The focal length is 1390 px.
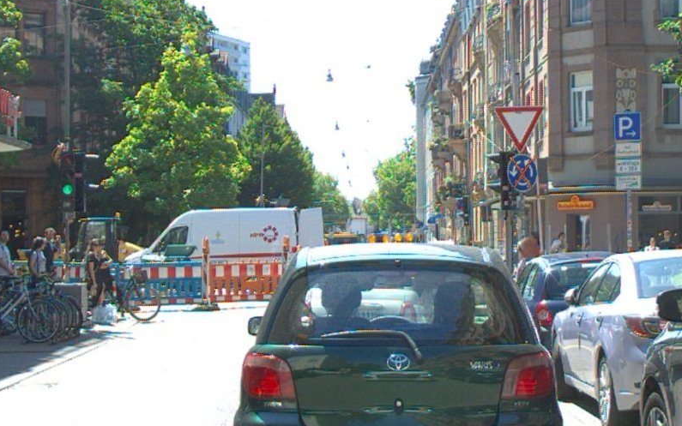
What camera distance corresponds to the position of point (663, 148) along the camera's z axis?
4759 centimetres

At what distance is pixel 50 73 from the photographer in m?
60.1

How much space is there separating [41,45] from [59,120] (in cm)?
320

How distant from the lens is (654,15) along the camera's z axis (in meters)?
47.7

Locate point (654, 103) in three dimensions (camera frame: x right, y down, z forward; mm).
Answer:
(10858, -3608, 47544)

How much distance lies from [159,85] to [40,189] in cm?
689

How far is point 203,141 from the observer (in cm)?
6325

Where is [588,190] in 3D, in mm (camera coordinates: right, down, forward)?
(8318, -728, 46435)

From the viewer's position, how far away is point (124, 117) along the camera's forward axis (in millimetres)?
62234

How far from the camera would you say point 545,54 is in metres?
49.3

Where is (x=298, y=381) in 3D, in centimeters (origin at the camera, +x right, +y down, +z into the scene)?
(-20, 77, 662)

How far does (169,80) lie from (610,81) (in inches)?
695

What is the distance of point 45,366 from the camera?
64.2 feet

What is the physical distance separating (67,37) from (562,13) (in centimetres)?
2517

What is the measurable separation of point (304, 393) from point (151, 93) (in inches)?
1864

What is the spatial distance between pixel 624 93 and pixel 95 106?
75.6ft

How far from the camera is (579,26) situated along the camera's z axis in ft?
160

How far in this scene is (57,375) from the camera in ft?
60.1
